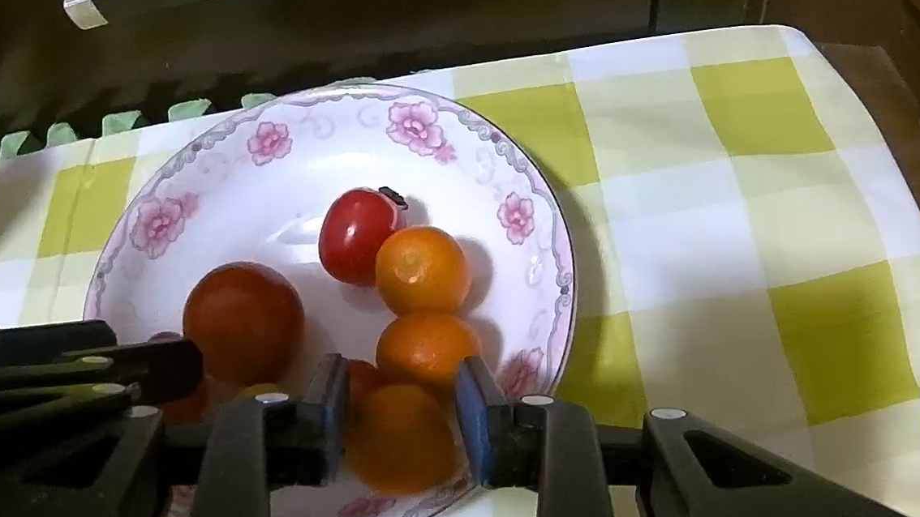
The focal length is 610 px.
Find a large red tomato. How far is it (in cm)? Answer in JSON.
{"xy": [360, 218], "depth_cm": 21.7}
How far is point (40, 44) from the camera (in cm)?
28.6
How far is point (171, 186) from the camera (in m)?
0.250
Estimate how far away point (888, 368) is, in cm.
16.6
